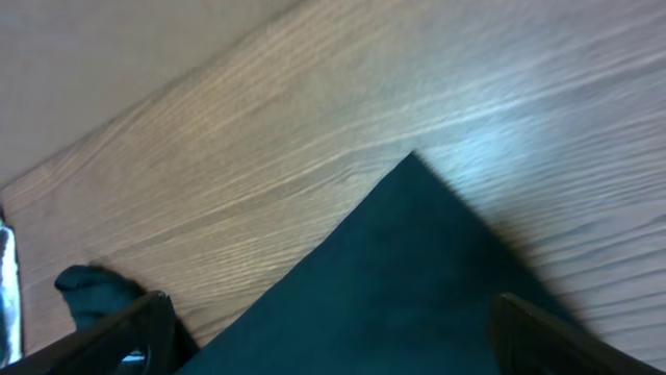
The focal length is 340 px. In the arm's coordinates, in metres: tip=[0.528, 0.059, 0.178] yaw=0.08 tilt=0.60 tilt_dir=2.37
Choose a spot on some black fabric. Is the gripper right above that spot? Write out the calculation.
Black fabric: pixel (376, 308)
Spot straight below the gripper: (427, 233)
Error right in the image ≈ -0.040 m
Error up in the image ≈ -0.065 m
Image right, in the arm's axes = (cos(yaw), sin(yaw)) = (cos(0.08), sin(0.08)) = (0.997, 0.080)
Image up, in the arm's axes = (-sin(yaw), cos(yaw)) = (-0.080, 0.997)
Move = error right × image right + error up × image up = -0.040 × (0.997, 0.080) + (-0.065) × (-0.080, 0.997) = (-0.035, -0.068) m
Goal = tip + move = (0.528, 0.059) + (-0.035, -0.068) = (0.493, -0.009) m
Distance to move = √((-0.035)² + (-0.068)²) = 0.076 m
Lined up (within 0.02 m)? 0.076 ≥ 0.02, so no
